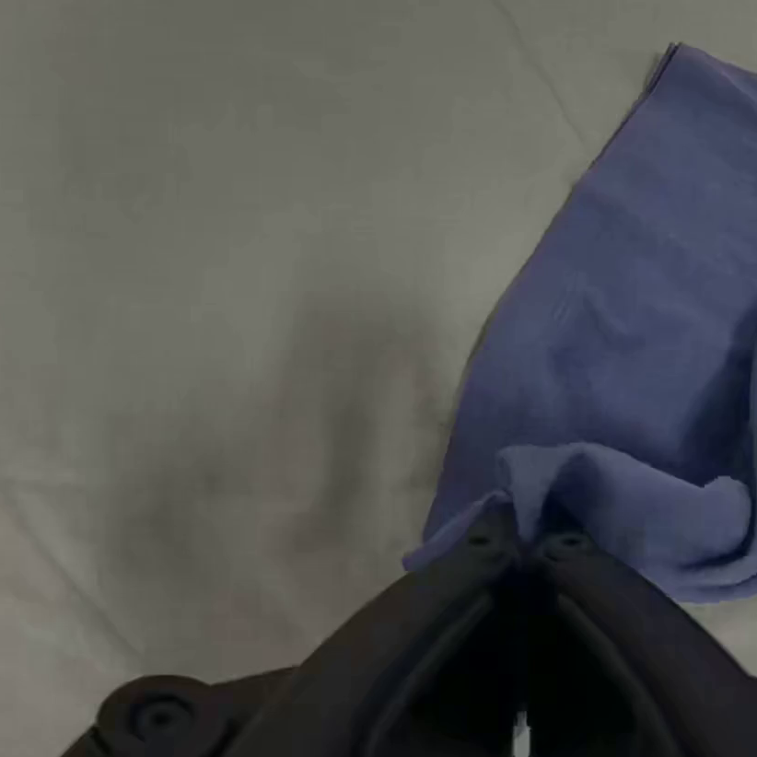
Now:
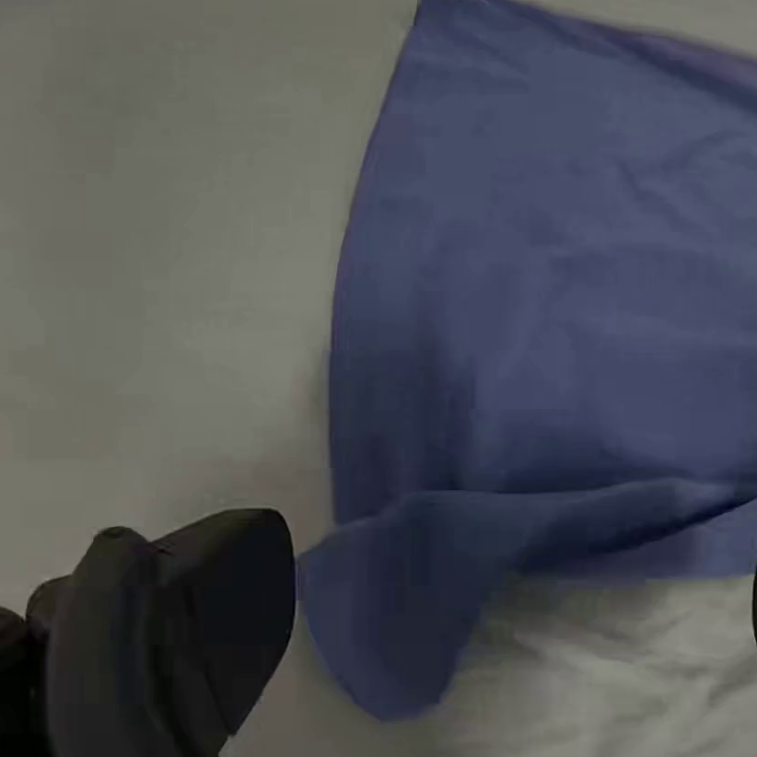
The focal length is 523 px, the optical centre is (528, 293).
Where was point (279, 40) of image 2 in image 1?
[232, 37]
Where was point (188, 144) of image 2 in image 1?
[89, 211]
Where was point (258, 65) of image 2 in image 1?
[198, 77]
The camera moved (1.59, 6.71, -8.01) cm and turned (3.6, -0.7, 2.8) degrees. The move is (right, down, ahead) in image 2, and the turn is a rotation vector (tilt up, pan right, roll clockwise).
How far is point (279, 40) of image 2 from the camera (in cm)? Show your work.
Match in image 1: (232, 37)
Lens distortion: too large to triangulate
Estimated depth ≈ 32.4 cm
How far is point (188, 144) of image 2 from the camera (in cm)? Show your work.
Match in image 1: (89, 211)
Lens distortion: too large to triangulate
Estimated depth ≈ 23.6 cm
